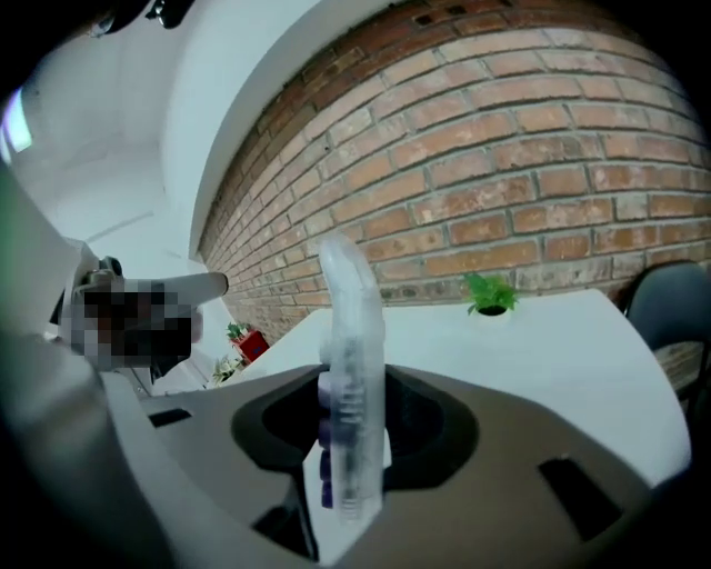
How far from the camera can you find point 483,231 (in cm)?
25.5

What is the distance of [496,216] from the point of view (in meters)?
0.23

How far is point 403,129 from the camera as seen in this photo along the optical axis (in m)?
0.24

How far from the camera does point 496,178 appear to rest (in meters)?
0.21

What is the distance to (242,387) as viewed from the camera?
0.199 feet

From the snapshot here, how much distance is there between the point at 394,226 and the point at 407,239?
0.127ft

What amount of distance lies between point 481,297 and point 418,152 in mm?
273

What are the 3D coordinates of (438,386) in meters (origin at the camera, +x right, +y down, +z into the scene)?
(0.037, 0.047, 0.064)

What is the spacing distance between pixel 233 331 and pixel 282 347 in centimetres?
112.4

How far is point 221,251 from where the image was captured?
3.236ft

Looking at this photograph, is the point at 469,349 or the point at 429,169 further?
the point at 429,169

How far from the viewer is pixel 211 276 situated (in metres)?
0.13

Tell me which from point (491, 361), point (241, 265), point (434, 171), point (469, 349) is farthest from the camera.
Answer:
point (241, 265)

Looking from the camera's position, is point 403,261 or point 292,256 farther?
point 292,256

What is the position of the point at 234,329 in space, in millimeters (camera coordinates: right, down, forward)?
(-1002, 391, 1193)

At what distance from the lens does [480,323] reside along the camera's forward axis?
23.1cm

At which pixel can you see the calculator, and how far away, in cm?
(352,383), 7.7 cm

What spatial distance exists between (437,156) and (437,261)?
20.4cm
